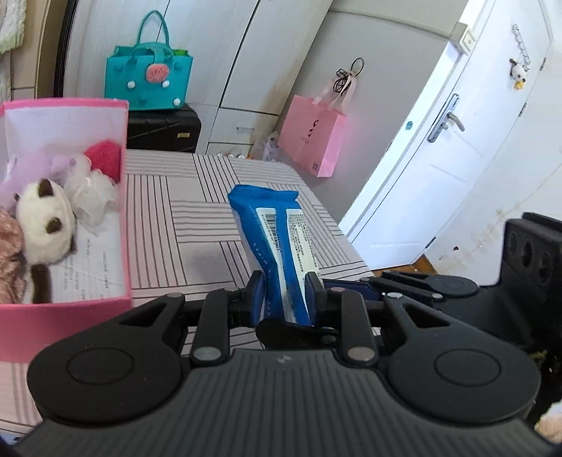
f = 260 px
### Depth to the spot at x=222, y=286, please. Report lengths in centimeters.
27.6 cm

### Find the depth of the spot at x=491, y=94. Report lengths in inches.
30.9 in

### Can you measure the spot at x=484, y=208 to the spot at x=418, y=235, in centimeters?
48.8 cm

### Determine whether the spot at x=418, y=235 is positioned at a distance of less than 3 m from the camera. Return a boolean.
true

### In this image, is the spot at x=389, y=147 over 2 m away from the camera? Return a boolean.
false

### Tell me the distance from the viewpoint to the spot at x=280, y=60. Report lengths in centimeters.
105.5 cm

